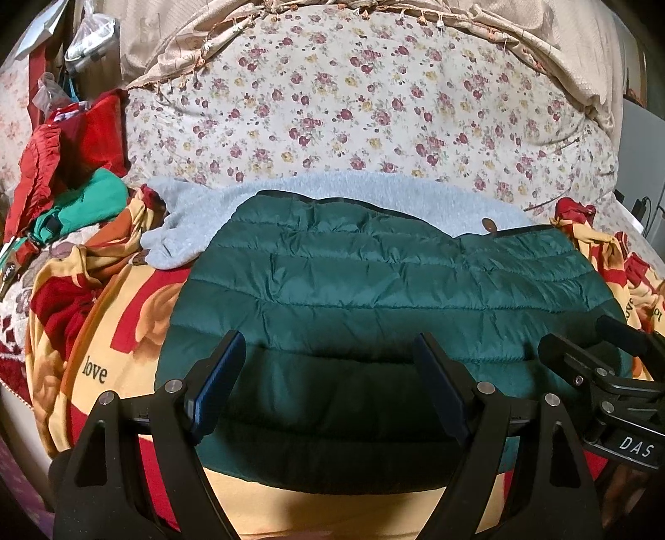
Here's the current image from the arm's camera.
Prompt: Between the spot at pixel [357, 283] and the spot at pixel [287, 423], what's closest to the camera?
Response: The spot at pixel [287, 423].

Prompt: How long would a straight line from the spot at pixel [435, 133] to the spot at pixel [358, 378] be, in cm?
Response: 50.9 centimetres.

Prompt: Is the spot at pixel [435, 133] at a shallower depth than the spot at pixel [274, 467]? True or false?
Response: False.

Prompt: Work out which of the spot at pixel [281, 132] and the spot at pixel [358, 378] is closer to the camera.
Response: The spot at pixel [358, 378].

